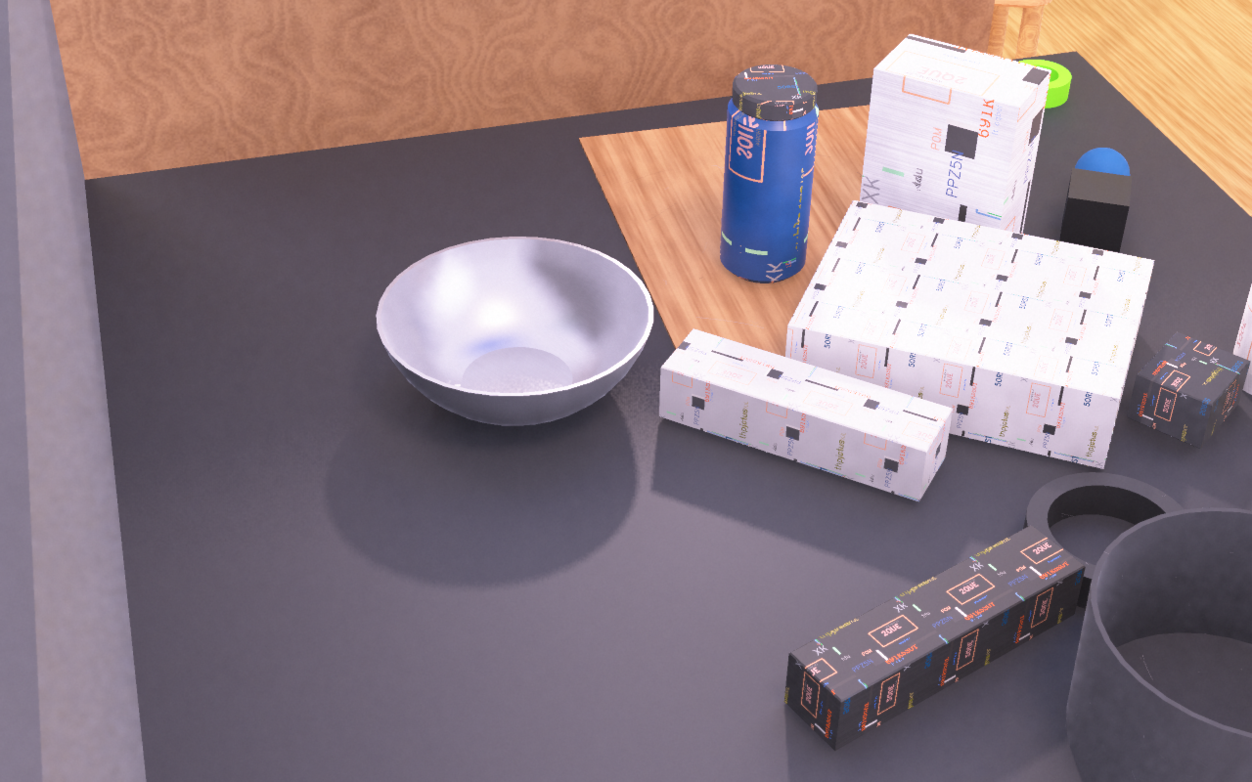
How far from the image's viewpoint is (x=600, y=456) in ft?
3.803

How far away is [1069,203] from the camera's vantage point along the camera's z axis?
4.388 feet

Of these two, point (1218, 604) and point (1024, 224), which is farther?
point (1024, 224)

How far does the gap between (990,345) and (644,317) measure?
0.226 meters

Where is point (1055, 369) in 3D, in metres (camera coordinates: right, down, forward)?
(0.272, -0.013, 1.137)

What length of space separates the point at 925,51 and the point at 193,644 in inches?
25.77

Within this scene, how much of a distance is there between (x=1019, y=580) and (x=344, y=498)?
41.5 cm

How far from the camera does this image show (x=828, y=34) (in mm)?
1753

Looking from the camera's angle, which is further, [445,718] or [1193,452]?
[1193,452]

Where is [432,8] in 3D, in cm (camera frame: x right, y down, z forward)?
(-17.4, -34.5, 161.8)

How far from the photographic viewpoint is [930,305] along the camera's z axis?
1.192m

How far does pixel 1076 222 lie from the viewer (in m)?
1.345

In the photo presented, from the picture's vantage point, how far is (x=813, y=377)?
45.47 inches

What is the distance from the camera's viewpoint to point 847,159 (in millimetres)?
1458

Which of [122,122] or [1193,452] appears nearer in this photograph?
[1193,452]

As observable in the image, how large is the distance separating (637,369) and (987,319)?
23.8cm

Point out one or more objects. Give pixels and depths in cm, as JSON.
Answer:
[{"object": "box", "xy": [978, 325], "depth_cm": 117.4}]

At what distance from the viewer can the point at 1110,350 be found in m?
1.154
